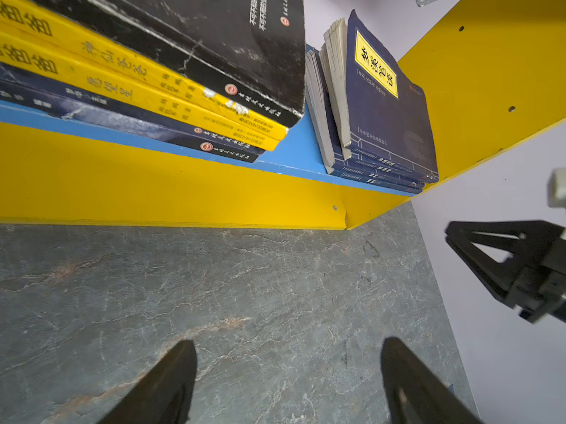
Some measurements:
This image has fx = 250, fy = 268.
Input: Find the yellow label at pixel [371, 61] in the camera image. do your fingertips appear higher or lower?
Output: lower
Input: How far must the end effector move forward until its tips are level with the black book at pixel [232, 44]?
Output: roughly 87 mm
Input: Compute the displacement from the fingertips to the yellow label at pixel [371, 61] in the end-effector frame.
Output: right: 97 mm, up: 107 mm and forward: 242 mm
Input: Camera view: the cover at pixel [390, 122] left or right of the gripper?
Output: right
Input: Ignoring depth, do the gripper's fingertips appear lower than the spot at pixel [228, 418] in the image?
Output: no
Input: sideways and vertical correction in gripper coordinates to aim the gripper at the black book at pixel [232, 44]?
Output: left: 25 mm and up: 104 mm
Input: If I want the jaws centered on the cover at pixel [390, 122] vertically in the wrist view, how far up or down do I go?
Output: up: 51 mm
